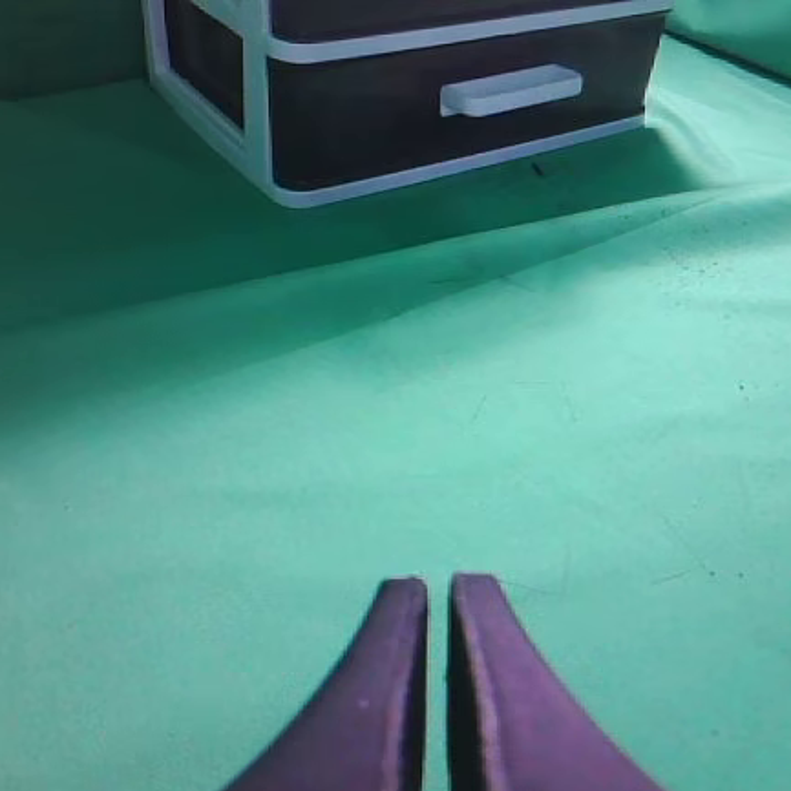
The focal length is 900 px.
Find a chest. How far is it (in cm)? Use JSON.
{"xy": [393, 94], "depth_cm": 58.5}
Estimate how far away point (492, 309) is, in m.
0.519
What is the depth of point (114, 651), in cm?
32.7
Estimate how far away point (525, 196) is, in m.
0.631
